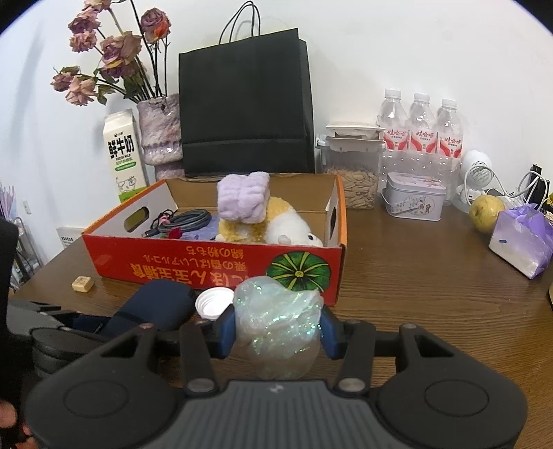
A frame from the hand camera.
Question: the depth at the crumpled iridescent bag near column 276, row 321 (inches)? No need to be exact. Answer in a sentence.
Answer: The crumpled iridescent bag near column 276, row 321 has a depth from the camera of 5 in.

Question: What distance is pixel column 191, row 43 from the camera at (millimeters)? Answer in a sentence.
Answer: Looking through the camera, pixel column 191, row 43 is about 430 mm away.

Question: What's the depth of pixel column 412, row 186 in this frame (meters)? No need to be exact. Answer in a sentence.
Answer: The distance from the camera to pixel column 412, row 186 is 0.38 m.

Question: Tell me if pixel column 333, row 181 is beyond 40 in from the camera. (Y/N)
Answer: N

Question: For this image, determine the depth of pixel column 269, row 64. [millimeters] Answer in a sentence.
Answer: The distance from the camera to pixel column 269, row 64 is 347 mm.

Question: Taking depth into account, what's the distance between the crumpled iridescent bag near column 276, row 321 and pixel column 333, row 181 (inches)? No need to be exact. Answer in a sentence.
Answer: Measured point to point, the crumpled iridescent bag near column 276, row 321 and pixel column 333, row 181 are 13 in apart.

